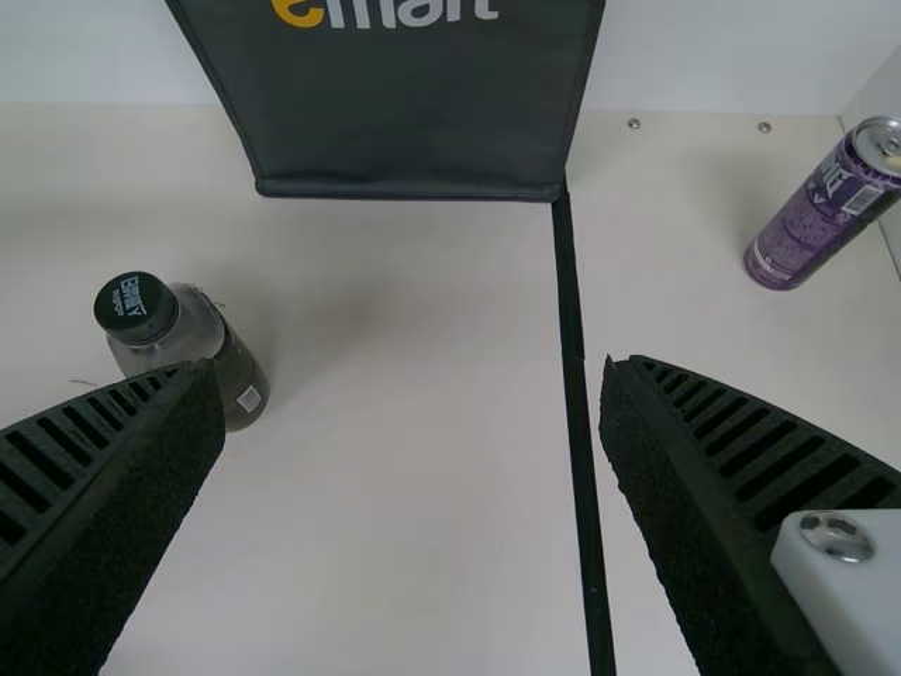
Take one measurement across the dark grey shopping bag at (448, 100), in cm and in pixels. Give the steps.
True size ≈ 28.6 cm
Edge pixels: (223, 100), (580, 100)
Size in the image = 580 - 223 = 357 px
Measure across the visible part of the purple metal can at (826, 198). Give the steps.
True size ≈ 5.4 cm
Edge pixels: (808, 180), (860, 232)
Size in the image = √((860 - 808)² + (232 - 180)²) = 74 px
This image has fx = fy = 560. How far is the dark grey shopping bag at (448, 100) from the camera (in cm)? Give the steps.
Distance = focal length × true size / size in the image = 560 × 28.6 / 357 = 44.9 cm
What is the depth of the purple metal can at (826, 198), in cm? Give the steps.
Distance = focal length × true size / size in the image = 560 × 5.4 / 74 = 40.9 cm
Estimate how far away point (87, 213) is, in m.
0.522
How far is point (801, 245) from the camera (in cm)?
44.4
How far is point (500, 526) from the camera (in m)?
0.409
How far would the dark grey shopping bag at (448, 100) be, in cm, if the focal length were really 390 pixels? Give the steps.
Distance = focal length × true size / size in the image = 390 × 28.6 / 357 = 31.2 cm
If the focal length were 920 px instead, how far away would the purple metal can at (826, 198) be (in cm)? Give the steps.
Distance = focal length × true size / size in the image = 920 × 5.4 / 74 = 67.1 cm
